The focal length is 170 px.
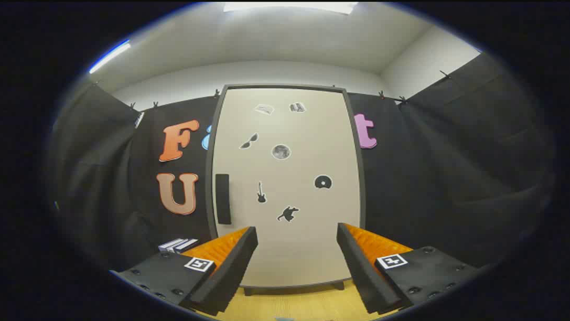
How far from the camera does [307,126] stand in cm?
44.6

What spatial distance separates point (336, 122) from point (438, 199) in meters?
1.012

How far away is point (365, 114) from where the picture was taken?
1128 mm

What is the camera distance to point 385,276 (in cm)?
5.5

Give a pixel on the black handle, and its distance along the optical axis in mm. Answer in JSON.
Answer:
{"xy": [223, 199], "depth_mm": 370}

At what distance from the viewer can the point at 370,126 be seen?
1095 mm

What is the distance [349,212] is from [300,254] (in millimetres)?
173

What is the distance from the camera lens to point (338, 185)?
40.5 centimetres

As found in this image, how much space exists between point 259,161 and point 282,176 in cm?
6.9

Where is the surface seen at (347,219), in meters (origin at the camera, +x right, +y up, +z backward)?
(0.156, -0.168, -0.384)

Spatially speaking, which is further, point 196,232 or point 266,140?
point 196,232

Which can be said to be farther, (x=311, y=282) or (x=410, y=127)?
(x=410, y=127)

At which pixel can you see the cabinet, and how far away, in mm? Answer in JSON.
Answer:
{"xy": [285, 183], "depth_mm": 401}

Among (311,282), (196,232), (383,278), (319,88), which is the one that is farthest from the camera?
(196,232)

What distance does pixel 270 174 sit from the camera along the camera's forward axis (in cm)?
40.4

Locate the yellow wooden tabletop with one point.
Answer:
(292, 304)

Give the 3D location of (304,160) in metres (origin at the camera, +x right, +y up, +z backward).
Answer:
(0.049, 0.001, -0.419)

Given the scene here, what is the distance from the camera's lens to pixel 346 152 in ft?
1.413

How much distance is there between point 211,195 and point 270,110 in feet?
0.974

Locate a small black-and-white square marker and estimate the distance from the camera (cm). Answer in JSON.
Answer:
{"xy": [199, 264], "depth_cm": 6.8}

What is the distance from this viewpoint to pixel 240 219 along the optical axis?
373 millimetres
